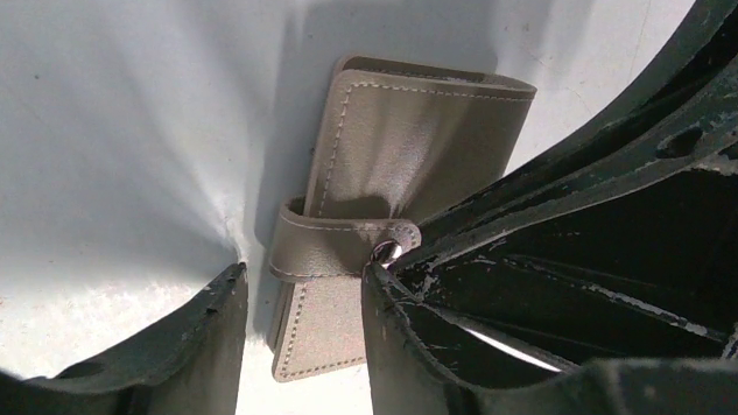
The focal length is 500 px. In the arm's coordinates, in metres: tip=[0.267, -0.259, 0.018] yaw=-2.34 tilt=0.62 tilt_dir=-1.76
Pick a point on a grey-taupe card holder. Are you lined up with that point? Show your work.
Grey-taupe card holder: pixel (421, 126)
Spot straight below the gripper: (301, 273)
Offset right in the image ≈ 0.038 m
Offset up in the image ≈ 0.040 m
Image right, in the arm's axes = (cos(yaw), sin(yaw)) = (cos(-2.34), sin(-2.34)) = (-0.696, -0.718)
Image up, in the arm's axes = (-sin(yaw), cos(yaw)) = (0.718, -0.696)
Move = offset right × image right + offset up × image up = 0.038 × (-0.696, -0.718) + 0.040 × (0.718, -0.696) = (0.002, -0.055) m
Target = tip + move = (0.267, -0.259) + (0.002, -0.055) = (0.269, -0.314) m
Distance to move = √(0.002² + (-0.055)²) = 0.055 m
Lined up (within 0.02 m)? 0.055 ≥ 0.02, so no
